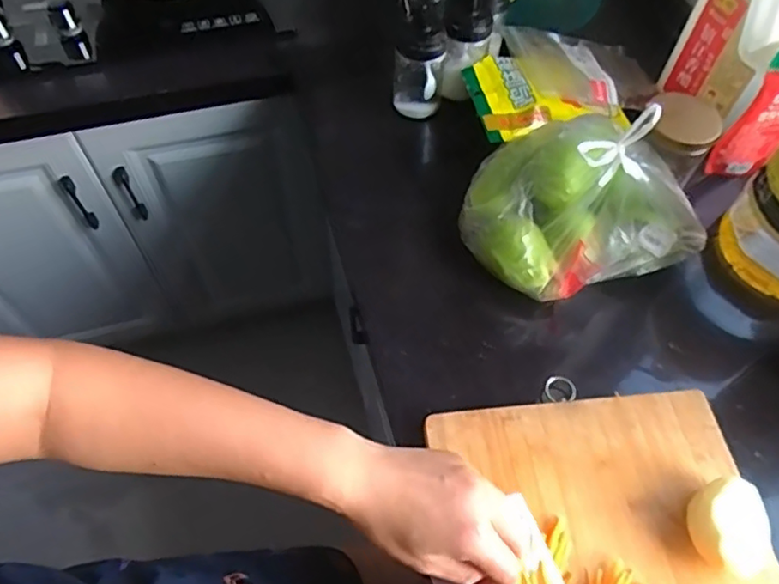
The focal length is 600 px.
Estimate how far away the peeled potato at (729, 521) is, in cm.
49.0
